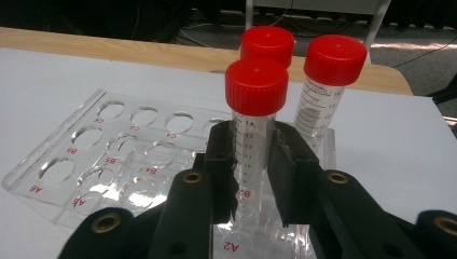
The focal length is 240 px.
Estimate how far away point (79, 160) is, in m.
0.125
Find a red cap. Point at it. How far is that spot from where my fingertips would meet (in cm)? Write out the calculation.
Where the fingertips would meet: at (246, 142), depth ≈ 11.2 cm
Red cap: at (255, 76), depth ≈ 6.1 cm
Ahead = object depth - fingertip depth = 6.1 - 11.2 = -5.1 cm
Right of the fingertips ≈ -0.2 cm
Down from the fingertips ≈ -2.0 cm
Distance = sqrt(ahead^2 + right^2 + down^2) = sqrt((-5.1)^2 + (-0.2)^2 + (-2.0)^2) = 5.5 cm
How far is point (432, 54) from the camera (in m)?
1.482
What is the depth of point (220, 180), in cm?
7.4
